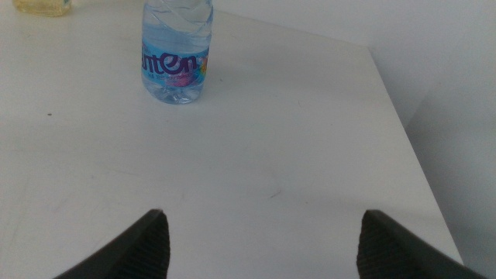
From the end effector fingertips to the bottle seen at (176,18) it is 25.6 centimetres.
